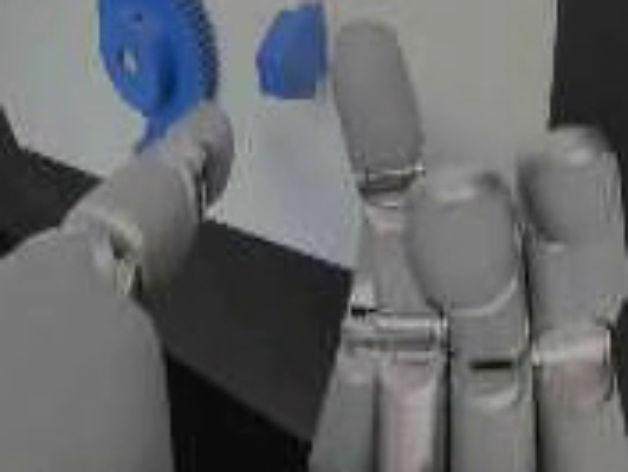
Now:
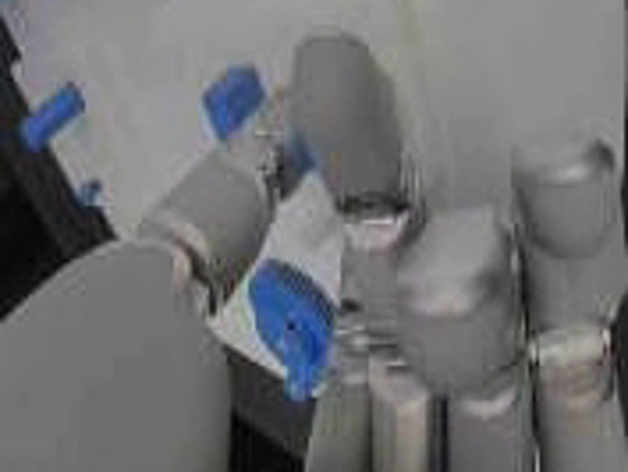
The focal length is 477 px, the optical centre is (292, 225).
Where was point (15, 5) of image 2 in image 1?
out of view
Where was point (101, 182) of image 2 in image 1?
out of view
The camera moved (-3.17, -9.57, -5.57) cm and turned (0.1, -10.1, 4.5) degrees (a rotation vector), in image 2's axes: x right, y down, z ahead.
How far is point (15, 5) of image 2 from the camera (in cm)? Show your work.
Match in image 1: out of view, so can't triangulate
Depth ≈ 28.4 cm
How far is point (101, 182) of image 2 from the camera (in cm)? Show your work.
Match in image 1: out of view, so can't triangulate
Depth ≈ 31.9 cm
